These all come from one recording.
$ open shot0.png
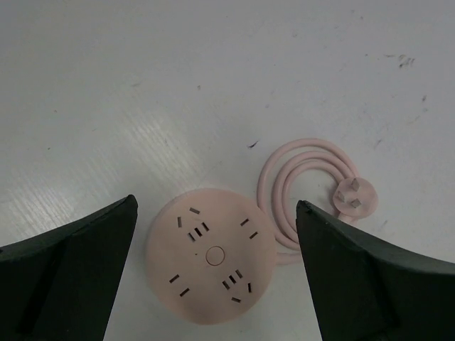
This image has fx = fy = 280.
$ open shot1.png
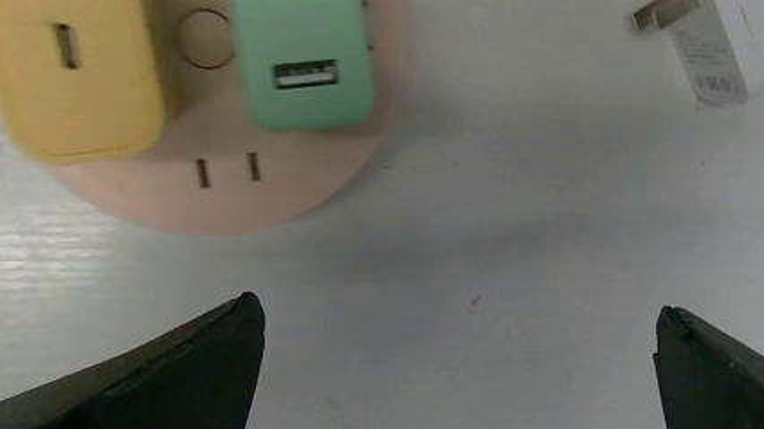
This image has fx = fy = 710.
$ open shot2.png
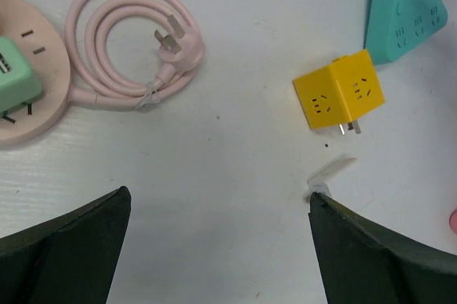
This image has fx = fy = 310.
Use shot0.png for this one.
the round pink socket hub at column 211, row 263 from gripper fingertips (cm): 7.5
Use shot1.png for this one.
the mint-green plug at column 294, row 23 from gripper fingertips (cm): 6.8
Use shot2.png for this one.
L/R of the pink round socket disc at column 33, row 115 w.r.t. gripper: left
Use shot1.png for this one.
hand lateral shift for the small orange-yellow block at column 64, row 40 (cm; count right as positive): -7.3
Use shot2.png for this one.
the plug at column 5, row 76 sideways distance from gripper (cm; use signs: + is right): -11.3
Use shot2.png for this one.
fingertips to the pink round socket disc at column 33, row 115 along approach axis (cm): 7.1
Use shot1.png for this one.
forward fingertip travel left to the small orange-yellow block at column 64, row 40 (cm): 2.8
